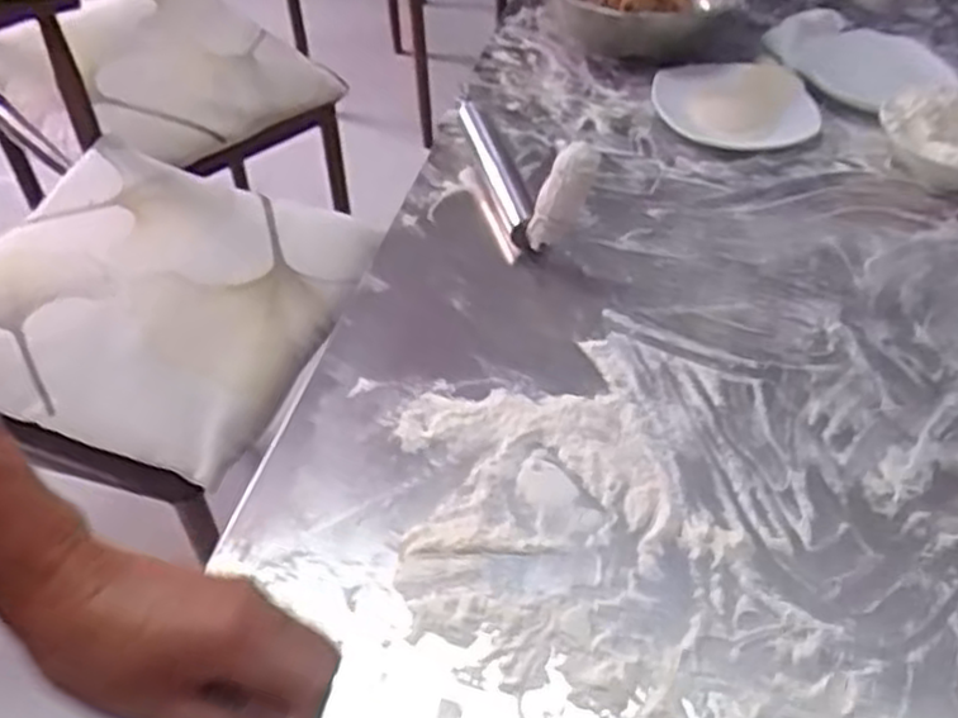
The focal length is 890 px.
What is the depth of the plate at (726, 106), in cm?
101.9
